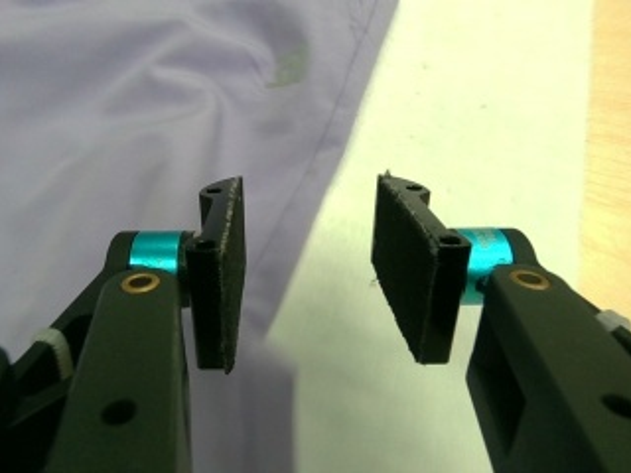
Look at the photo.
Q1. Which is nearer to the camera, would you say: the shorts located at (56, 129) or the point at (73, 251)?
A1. the point at (73, 251)

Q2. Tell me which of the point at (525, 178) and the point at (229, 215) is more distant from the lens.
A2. The point at (525, 178), it's more distant.

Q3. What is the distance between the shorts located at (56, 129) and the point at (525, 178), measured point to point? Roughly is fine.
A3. It's about 188 millimetres.

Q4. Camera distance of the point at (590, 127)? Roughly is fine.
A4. 184 millimetres from the camera.

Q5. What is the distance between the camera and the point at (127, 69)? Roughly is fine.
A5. Estimated at 192 millimetres.

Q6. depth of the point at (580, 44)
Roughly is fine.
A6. The depth is 196 millimetres.

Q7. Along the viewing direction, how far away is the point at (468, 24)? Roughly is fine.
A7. Approximately 204 millimetres.

